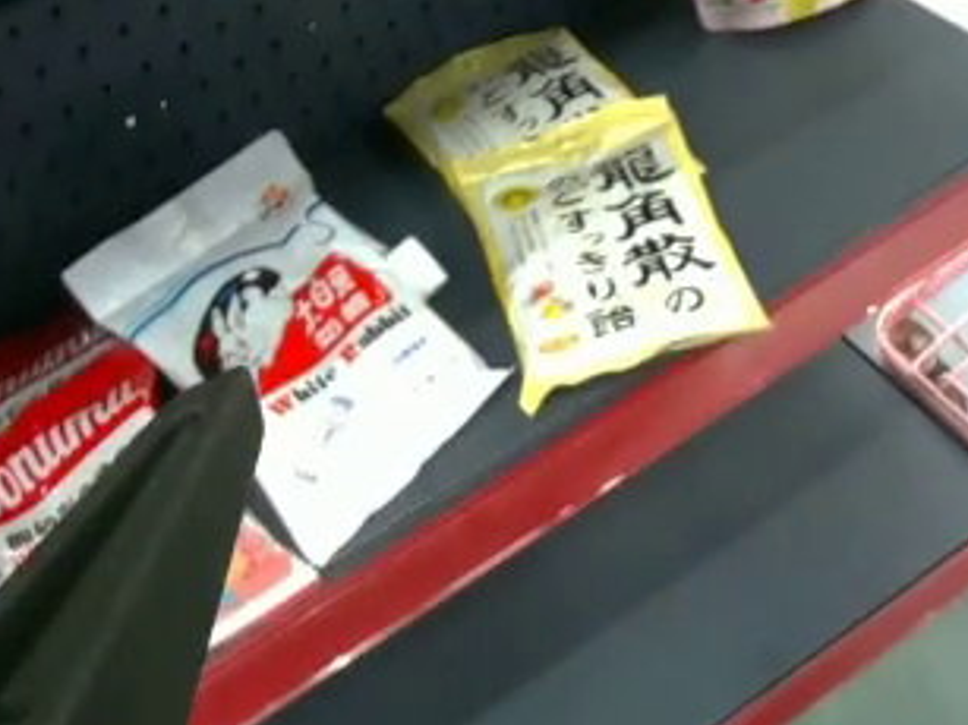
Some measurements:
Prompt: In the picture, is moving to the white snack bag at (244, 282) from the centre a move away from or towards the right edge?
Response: away from

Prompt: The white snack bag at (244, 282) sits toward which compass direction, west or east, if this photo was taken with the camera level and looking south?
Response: east

